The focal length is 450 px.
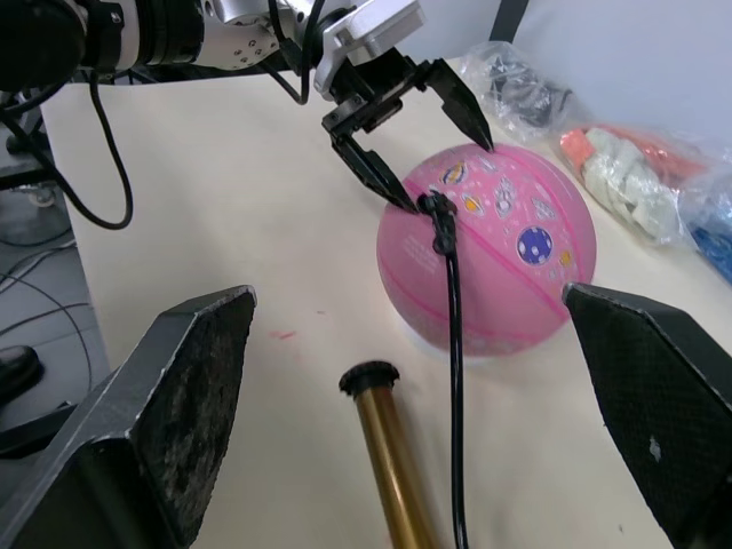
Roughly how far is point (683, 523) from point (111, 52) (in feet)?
1.10

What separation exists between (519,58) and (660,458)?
82.5 centimetres

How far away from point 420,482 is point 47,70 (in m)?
0.33

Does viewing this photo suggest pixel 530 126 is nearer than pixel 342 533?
No

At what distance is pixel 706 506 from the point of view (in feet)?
0.20

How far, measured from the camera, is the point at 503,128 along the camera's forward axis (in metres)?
0.71

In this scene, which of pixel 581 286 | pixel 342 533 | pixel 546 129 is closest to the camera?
pixel 581 286

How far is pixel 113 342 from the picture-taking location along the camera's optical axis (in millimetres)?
354

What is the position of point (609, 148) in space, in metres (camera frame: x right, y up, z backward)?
(0.338, 0.171, -0.610)

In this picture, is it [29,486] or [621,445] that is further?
[621,445]

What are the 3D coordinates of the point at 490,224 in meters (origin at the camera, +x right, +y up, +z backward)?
(0.084, 0.032, -0.299)

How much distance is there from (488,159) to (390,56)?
9.9cm

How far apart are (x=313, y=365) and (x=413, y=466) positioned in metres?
0.11

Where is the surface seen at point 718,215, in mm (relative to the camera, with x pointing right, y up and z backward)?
(429, 68, -530)

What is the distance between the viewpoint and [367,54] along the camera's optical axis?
0.895 ft

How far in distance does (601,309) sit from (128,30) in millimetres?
308

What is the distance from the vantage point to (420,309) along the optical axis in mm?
341

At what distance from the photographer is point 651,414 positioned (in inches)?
2.78

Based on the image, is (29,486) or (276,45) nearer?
(29,486)

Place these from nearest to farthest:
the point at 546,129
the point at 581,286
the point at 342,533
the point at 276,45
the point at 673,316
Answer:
the point at 673,316
the point at 581,286
the point at 342,533
the point at 276,45
the point at 546,129

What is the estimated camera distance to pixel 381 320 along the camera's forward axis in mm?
404

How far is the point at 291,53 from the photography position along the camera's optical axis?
33.2cm

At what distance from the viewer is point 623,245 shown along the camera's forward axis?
1.802 ft
